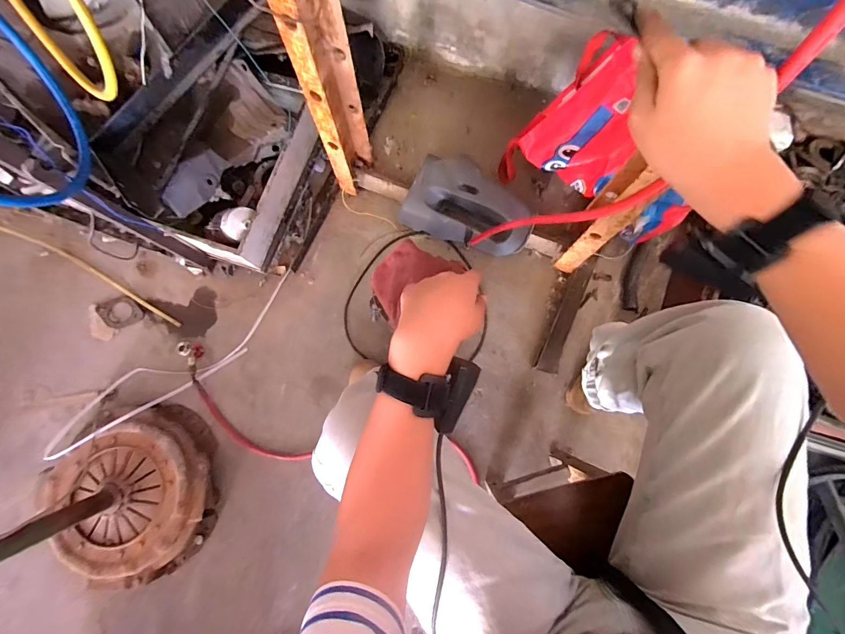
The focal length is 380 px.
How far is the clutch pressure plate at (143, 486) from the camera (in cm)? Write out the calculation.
Edge pixels: (131, 418), (130, 589)
Physical span ≈ 36.8 cm
Span in pixels = √((131 - 130)² + (589 - 418)²) = 171 px
Depth = focal length · physical span / span in pixels = 380 · 36.8 / 171 = 81.8 cm
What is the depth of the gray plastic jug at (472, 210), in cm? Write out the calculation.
Edge pixels: (411, 185), (532, 229)
Physical span ≈ 30.6 cm
Span in pixels = √((532 - 411)² + (229 - 185)²) = 129 px
Depth = focal length · physical span / span in pixels = 380 · 30.6 / 129 = 90.1 cm
